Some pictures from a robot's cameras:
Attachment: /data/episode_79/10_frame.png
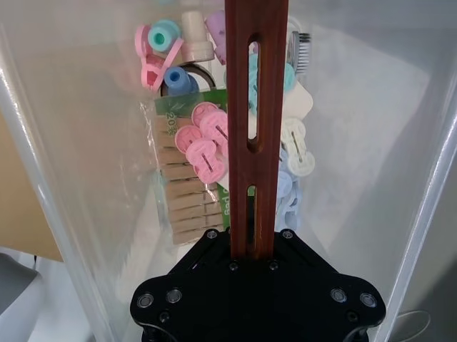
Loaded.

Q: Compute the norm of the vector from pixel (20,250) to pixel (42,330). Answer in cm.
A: Estimated: 30.2 cm.
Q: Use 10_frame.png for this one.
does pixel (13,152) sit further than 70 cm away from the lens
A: No
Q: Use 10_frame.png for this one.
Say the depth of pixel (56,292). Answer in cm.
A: Pixel (56,292) sits about 64.0 cm away.
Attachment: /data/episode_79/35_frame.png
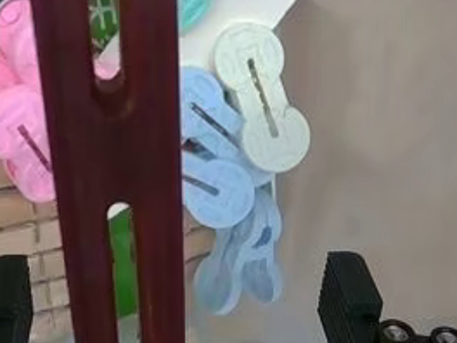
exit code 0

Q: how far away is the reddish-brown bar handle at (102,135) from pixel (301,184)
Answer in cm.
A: They're about 21.3 cm apart.
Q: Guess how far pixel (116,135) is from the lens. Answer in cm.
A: About 10.7 cm from the camera.
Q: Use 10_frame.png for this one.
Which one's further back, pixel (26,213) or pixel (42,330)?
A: Pixel (42,330) is farther.
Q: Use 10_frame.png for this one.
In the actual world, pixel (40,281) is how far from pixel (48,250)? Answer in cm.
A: Looks like 10.0 cm.
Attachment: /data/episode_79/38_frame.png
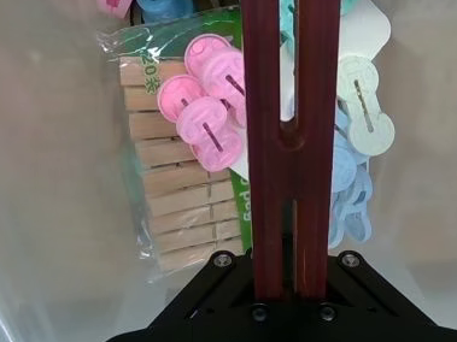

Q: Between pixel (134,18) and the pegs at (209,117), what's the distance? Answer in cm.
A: It comes to 6.7 cm.
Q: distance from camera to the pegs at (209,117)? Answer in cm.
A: Its depth is about 22.7 cm.
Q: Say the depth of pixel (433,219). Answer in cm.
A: Close to 33.5 cm.
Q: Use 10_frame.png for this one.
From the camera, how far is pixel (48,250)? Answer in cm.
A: The depth is 46.6 cm.
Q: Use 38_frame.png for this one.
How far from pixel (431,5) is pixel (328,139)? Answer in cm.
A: roughly 19.4 cm
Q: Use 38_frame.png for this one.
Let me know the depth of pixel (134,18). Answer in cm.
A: The camera is 24.2 cm from pixel (134,18).
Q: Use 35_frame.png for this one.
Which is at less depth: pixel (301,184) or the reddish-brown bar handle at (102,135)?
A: The reddish-brown bar handle at (102,135) is closest.
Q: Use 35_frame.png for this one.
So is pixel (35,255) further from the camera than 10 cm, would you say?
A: Yes
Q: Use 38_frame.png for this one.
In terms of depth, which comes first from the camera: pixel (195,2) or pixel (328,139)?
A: That would be pixel (328,139).
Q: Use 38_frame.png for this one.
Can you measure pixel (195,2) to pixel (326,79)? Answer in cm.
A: Roughly 15.6 cm in a straight line.
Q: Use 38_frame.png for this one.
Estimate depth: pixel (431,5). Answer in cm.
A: Roughly 25.7 cm from the viewpoint.
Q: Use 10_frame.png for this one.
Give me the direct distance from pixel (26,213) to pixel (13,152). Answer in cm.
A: 10.0 cm
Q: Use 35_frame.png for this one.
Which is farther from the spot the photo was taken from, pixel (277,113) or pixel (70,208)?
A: My answer is pixel (277,113).
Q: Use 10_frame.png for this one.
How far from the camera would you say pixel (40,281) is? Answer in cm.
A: I'd say 51.6 cm.
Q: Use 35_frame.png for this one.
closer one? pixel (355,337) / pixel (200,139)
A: It's pixel (355,337).
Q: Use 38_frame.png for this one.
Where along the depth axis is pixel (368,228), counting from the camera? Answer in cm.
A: About 29.6 cm from the camera.
